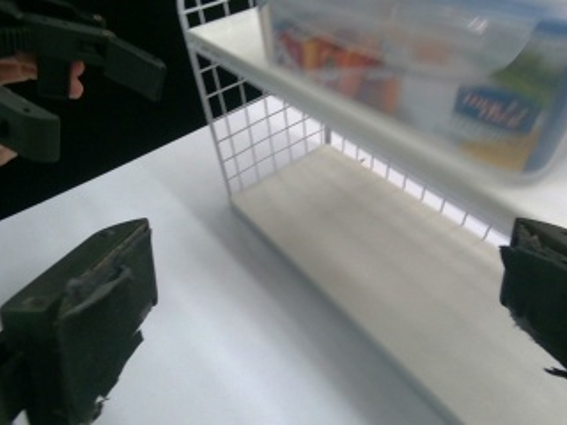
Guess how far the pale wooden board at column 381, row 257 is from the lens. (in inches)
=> 14.5 in from the camera.
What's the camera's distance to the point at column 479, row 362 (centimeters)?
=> Somewhere near 28.7 cm.
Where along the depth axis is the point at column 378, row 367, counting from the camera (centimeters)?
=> About 30.7 cm.
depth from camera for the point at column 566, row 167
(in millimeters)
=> 157 mm or so.
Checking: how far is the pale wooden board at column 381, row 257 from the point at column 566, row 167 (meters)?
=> It's about 0.221 m.
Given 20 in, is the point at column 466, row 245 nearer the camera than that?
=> yes
